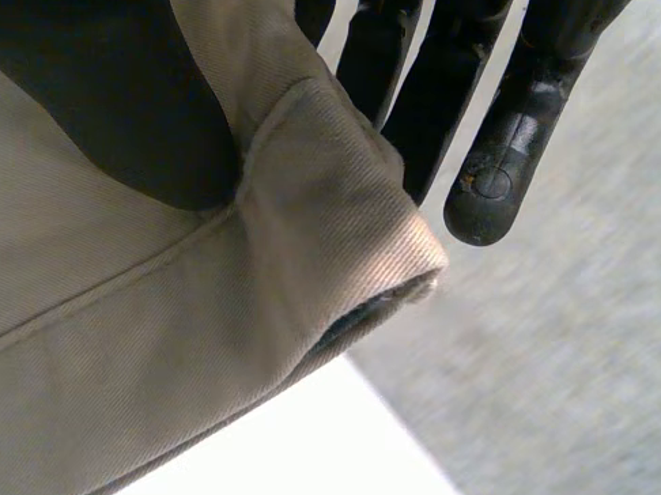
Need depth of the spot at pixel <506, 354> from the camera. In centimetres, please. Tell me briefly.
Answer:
Relative to the camera, the spot at pixel <506, 354> sits at a depth of 70 centimetres.
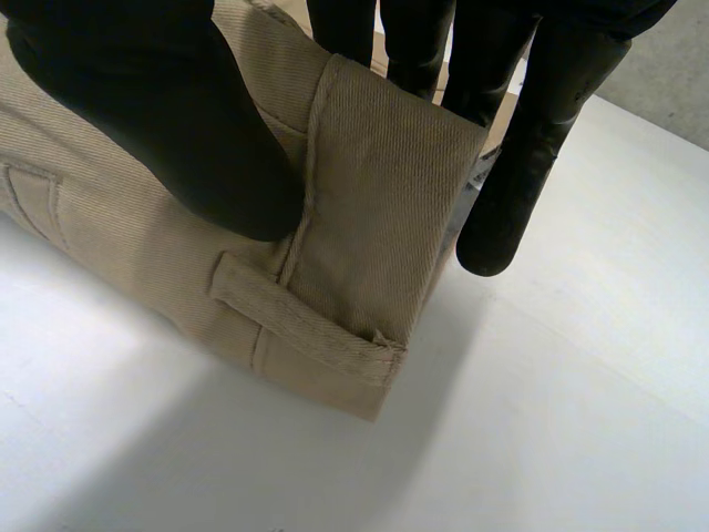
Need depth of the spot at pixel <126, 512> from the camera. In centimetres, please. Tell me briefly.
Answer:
Relative to the camera, the spot at pixel <126, 512> sits at a depth of 11 centimetres.
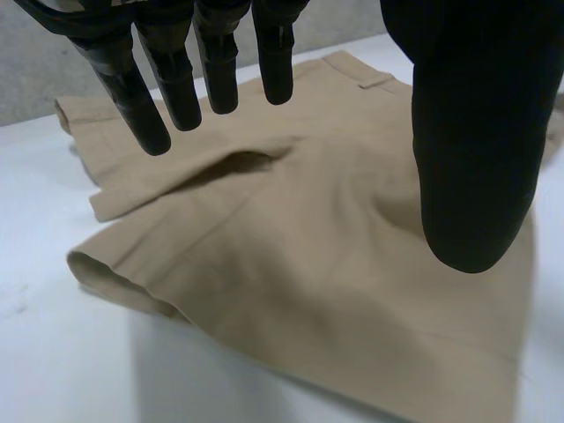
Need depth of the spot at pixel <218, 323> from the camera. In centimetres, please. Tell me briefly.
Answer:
Relative to the camera, the spot at pixel <218, 323> sits at a depth of 20 centimetres.
